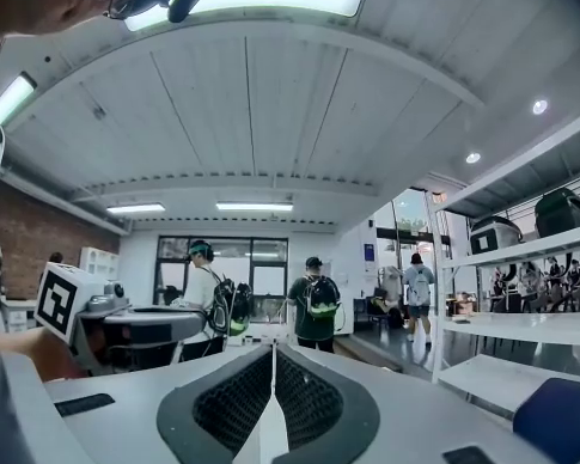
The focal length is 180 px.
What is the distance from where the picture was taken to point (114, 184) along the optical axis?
7.930 ft

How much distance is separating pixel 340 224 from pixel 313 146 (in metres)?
2.735

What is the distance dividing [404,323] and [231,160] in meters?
5.329

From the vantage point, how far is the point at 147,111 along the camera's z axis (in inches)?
56.47

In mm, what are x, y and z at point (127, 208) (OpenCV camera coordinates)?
(-2892, -520, 2561)

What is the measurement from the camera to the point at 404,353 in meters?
2.263

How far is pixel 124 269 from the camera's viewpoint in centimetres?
375.6

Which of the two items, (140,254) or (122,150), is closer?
(122,150)

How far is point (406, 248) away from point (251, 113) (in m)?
5.609

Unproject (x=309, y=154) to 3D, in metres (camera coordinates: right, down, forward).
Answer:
(0.257, -1.013, 2.337)

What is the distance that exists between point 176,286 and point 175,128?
3899 mm

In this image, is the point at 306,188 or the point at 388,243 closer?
the point at 306,188

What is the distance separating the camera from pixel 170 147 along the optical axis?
6.558 feet

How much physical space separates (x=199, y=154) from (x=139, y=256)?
3.737m

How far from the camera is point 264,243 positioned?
187.81 inches

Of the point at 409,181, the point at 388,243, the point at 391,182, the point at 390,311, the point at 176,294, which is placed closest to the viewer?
the point at 409,181

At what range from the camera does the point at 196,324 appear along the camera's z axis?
0.176 meters

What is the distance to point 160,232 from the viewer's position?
4.326 meters

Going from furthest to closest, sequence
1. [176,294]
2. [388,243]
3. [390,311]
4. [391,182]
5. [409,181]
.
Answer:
1. [388,243]
2. [390,311]
3. [176,294]
4. [391,182]
5. [409,181]

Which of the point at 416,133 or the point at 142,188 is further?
the point at 142,188

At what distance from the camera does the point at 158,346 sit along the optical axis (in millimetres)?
155

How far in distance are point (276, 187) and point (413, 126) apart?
1915 mm

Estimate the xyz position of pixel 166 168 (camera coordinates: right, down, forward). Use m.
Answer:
(-1.822, -1.023, 2.357)
